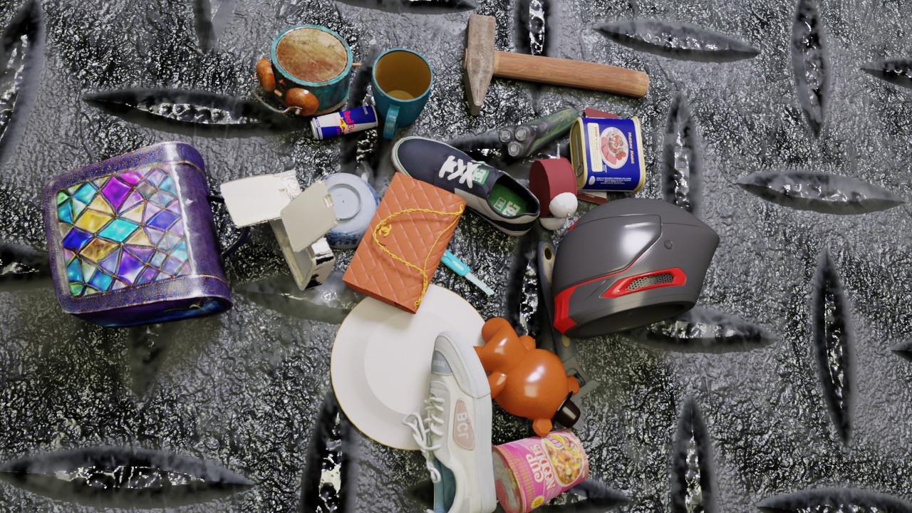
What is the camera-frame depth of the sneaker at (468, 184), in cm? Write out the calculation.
Edges: (397, 140), (536, 220)
True span across the line of sight ≈ 23.0 cm
Span in the image = √((536 - 397)² + (220 - 140)²) = 160 px
Focal length ≈ 650 px
Depth = focal length × true span / span in the image = 650 × 23.0 / 160 = 93.4 cm
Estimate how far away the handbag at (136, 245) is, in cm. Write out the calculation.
Edges: (122, 154), (156, 323)
True span across the line of sight ≈ 21.9 cm
Span in the image = √((156 - 122)² + (323 - 154)²) = 172 px
Depth = focal length × true span / span in the image = 650 × 21.9 / 172 = 82.8 cm
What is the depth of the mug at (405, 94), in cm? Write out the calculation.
Edges: (393, 48), (393, 138)
True span across the line of sight ≈ 12.9 cm
Span in the image = 138 - 48 = 90 px
Depth = focal length × true span / span in the image = 650 × 12.9 / 90 = 93.2 cm
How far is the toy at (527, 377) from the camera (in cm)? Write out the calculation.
Edges: (474, 346), (575, 423)
True span across the line of sight ≈ 16.8 cm
Span in the image = √((575 - 474)² + (423 - 346)²) = 127 px
Depth = focal length × true span / span in the image = 650 × 16.8 / 127 = 86.0 cm
